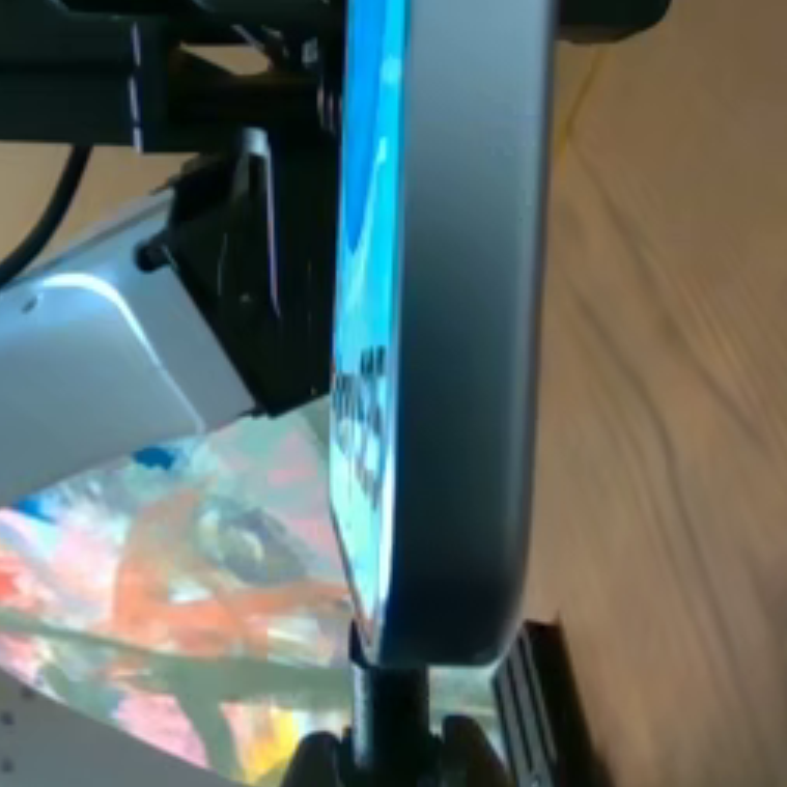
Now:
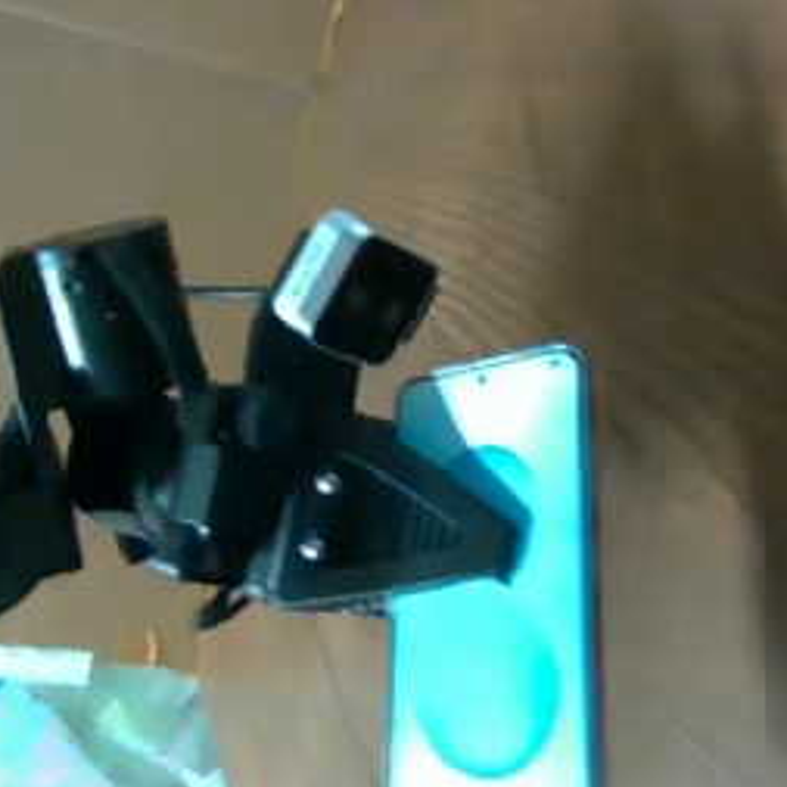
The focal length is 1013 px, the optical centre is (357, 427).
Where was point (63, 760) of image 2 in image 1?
[302, 461]
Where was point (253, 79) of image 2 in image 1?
out of view
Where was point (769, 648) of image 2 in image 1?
out of view
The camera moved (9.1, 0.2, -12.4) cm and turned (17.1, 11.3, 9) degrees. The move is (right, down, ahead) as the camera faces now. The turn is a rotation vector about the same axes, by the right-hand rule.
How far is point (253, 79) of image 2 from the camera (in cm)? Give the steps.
In image 1: out of view, so can't triangulate
Estimated depth ~ 89.3 cm
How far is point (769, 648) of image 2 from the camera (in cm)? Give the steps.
In image 1: out of view, so can't triangulate
Estimated depth ~ 30.9 cm
